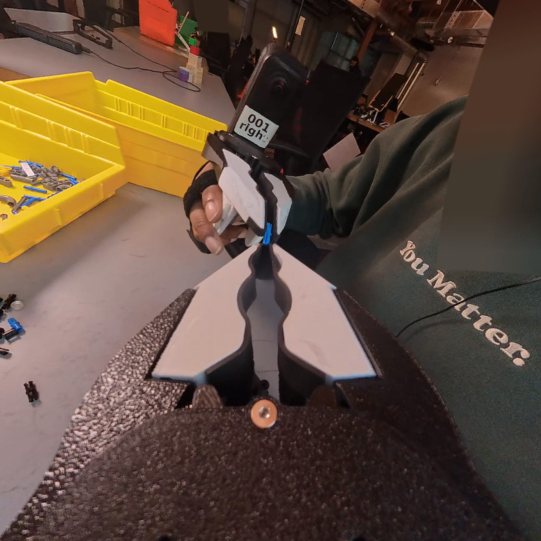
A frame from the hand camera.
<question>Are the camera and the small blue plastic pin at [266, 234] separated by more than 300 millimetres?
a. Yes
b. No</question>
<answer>b</answer>
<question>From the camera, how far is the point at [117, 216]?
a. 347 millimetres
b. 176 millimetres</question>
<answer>a</answer>
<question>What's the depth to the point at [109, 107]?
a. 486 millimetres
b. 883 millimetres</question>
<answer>a</answer>
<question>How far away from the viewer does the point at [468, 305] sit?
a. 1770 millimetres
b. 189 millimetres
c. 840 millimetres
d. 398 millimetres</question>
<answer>b</answer>
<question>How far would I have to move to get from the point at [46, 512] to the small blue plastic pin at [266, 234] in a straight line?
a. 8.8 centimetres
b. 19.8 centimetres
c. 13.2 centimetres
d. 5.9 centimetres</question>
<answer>c</answer>
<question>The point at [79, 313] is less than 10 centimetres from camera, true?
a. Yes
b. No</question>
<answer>b</answer>
